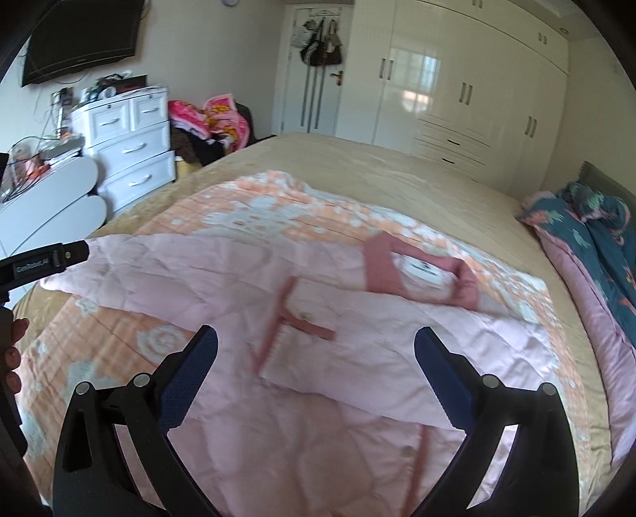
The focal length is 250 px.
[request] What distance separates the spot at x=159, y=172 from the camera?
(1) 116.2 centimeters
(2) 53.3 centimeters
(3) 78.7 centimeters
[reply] (1)
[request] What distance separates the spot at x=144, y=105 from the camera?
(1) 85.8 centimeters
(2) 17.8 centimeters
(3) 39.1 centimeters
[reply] (1)
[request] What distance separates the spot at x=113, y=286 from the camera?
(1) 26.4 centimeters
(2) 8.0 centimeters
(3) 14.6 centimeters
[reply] (1)
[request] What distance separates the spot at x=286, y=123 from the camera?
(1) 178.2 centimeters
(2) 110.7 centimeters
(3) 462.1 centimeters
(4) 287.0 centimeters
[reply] (4)
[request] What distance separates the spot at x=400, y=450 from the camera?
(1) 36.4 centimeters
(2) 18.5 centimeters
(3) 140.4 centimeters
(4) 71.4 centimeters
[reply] (2)
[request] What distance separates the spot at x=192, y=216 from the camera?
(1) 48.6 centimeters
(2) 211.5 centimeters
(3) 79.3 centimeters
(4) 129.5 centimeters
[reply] (1)
